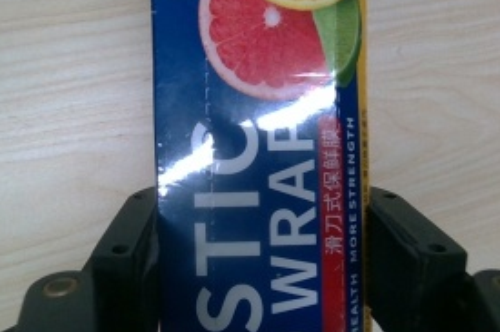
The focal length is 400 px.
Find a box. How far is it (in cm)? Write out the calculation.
Location: (259, 44)
Edges: (159, 191), (366, 187)
Size in pixels = sqrt((366 - 159)^2 + (191 - 187)^2) = 207 px
Physical size ≈ 4.4 cm
Distance from the camera = focal length * physical size / size in pixels = 400 * 4.4 / 207 = 8.5 cm
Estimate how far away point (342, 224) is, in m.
0.084
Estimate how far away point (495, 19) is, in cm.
18.9
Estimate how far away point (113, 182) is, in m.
0.172
